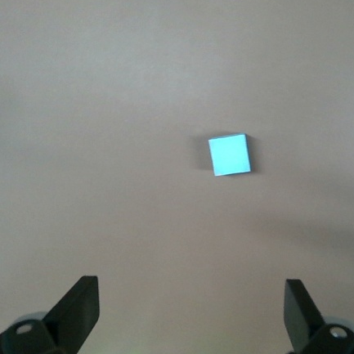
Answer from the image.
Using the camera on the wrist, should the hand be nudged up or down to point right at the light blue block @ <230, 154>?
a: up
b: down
a
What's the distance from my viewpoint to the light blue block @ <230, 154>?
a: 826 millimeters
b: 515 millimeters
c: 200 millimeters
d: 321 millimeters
b
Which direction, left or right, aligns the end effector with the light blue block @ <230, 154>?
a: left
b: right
b
